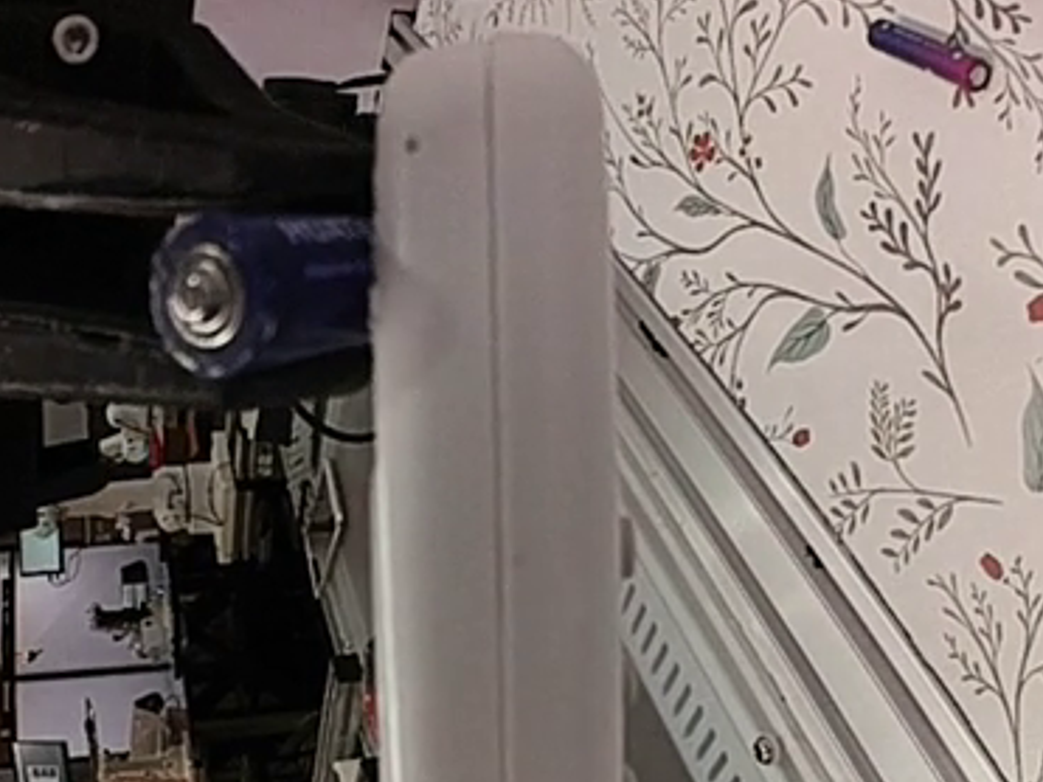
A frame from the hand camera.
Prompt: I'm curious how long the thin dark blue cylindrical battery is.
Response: 1.5cm.

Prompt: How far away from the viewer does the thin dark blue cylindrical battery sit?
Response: 5.7cm.

